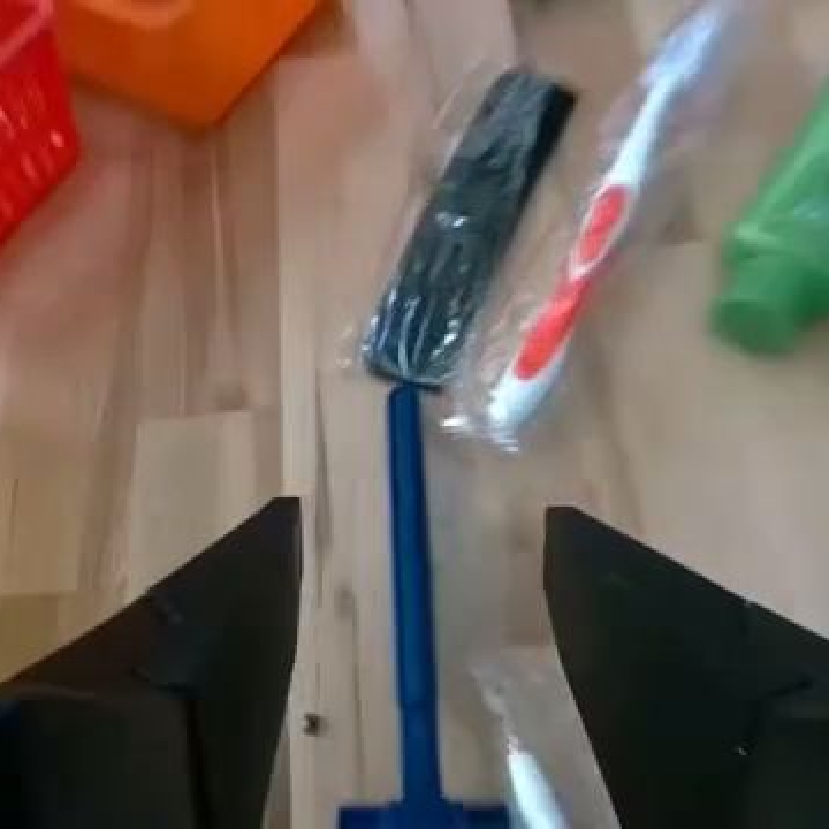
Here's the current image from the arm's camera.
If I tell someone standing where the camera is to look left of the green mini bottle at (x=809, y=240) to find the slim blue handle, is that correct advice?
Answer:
yes
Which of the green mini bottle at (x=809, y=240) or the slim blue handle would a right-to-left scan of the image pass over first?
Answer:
the green mini bottle
